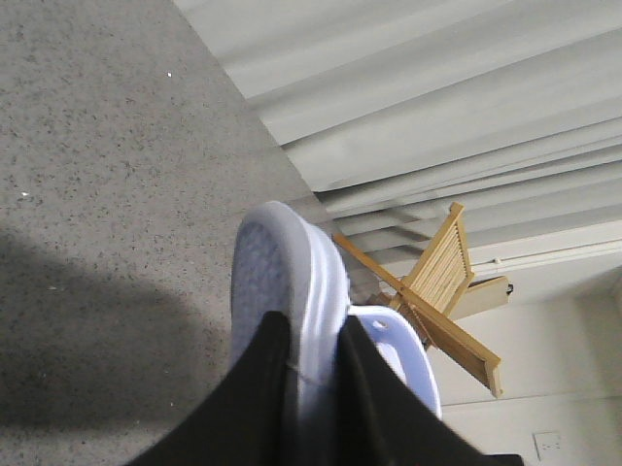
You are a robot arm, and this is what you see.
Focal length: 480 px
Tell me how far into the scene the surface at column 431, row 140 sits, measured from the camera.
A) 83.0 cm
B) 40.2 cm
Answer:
A
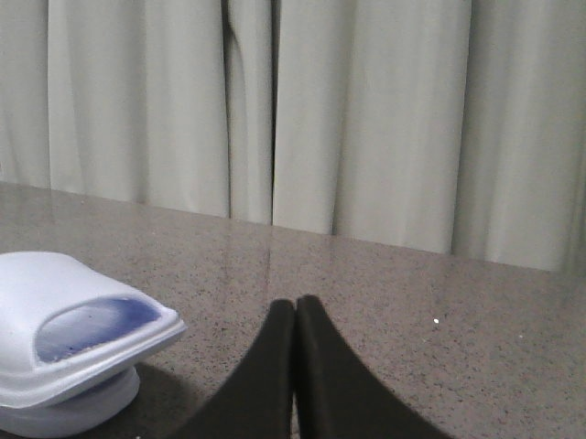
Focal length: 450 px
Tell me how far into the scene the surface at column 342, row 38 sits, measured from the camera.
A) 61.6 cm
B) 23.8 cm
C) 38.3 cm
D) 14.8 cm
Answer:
A
